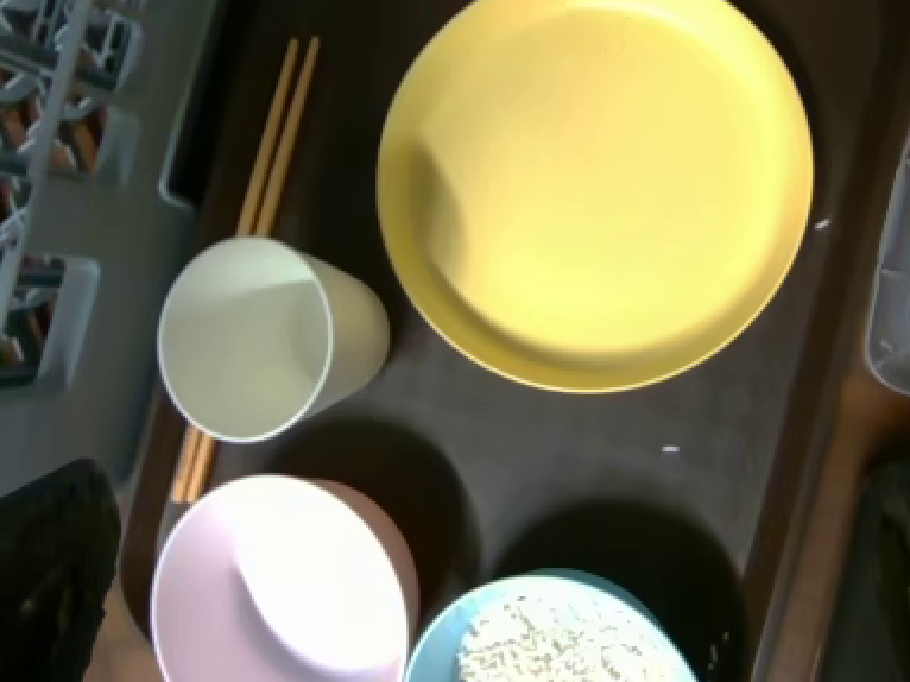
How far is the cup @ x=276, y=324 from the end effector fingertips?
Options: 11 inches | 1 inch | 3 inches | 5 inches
11 inches
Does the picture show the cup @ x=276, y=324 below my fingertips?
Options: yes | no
no
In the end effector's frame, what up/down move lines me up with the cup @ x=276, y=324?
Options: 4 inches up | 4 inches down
4 inches down
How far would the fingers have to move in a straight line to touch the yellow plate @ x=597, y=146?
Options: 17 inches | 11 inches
11 inches
